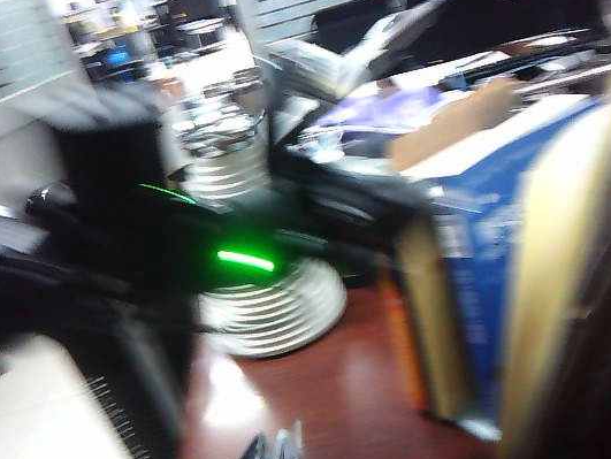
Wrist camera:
Is the gap between the camera and the spot at (601, 423) smaller than 69cm?
yes
Which of the spot at (223, 238) and the spot at (181, 28) is at the greater distance from the camera?
spot at (181, 28)
Which lies at the greater depth: the spot at (183, 444) or the spot at (108, 204)?
spot at (183, 444)
Estimate the true distance between the spot at (223, 238) and the spot at (353, 242). Give it in cm. Number only.
6.7
Can you tell if the spot at (353, 242) is more than 18cm away from the camera?
yes
The spot at (68, 411) is less than 300cm from camera, true?
yes
